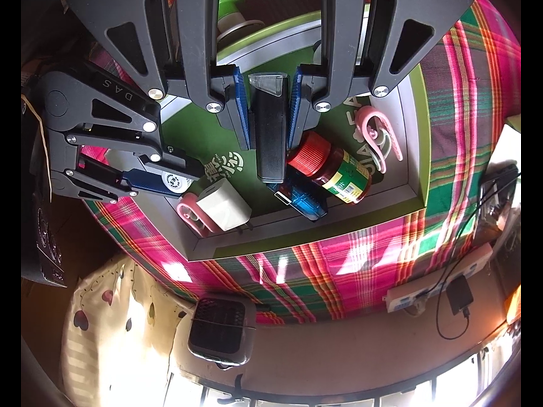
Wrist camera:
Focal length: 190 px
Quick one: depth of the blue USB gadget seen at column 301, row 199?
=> 14.0 cm
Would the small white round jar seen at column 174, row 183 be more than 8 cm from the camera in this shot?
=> Yes
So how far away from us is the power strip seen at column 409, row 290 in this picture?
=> 23.4 cm
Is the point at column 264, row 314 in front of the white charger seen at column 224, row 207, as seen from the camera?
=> No
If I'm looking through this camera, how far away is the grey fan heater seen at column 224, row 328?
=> 25.4 cm
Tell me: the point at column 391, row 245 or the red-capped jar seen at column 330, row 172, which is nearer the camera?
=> The red-capped jar seen at column 330, row 172
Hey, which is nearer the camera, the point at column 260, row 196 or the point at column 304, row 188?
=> The point at column 304, row 188
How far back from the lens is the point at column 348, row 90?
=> 6.6 cm
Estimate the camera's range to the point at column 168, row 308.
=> 44.5 cm
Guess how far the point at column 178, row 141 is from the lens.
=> 14.7 cm
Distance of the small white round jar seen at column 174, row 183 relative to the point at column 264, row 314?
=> 35.3 cm
